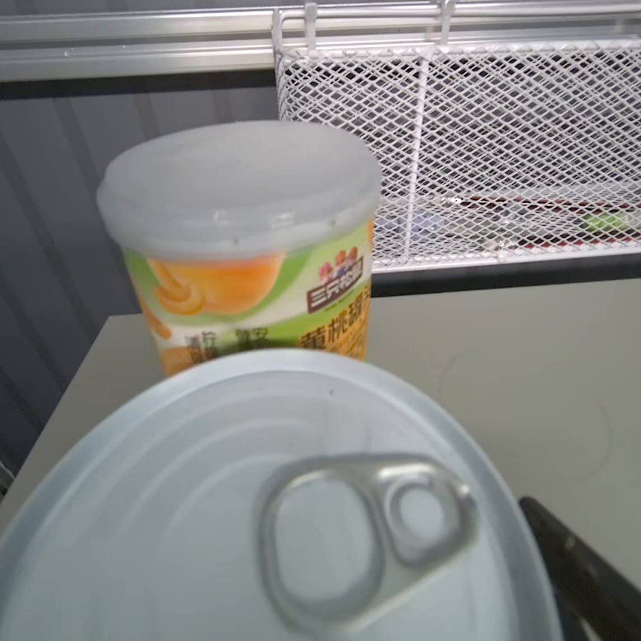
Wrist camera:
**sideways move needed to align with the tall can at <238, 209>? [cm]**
Should be 1.7 cm to the left.

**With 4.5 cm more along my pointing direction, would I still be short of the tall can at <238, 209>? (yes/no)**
no

